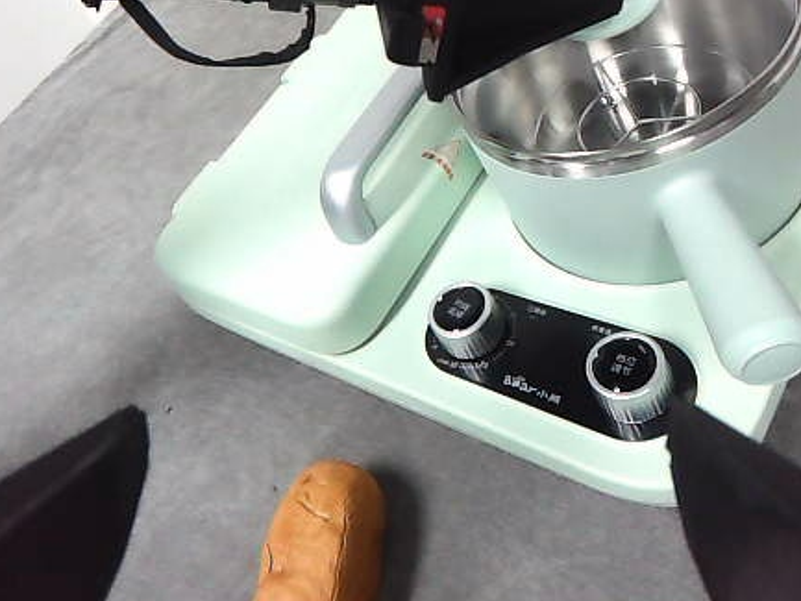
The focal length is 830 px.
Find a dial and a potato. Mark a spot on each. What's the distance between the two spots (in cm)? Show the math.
Dial: pixel (468, 324), depth ≈ 39.0 cm
Potato: pixel (324, 546), depth ≈ 38.0 cm
Gap across the image ≈ 12.0 cm
Depth gap = 39.0 - 38.0 = 1.0 cm
Distance = sqrt(gap across the image^2 + depth gap^2) = sqrt(12.0^2 + 1.0^2) = 12.0 cm
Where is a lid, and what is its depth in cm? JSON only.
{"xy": [711, 30], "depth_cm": 38.7}
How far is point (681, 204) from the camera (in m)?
0.331
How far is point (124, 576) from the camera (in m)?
0.471
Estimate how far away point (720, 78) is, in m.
0.388
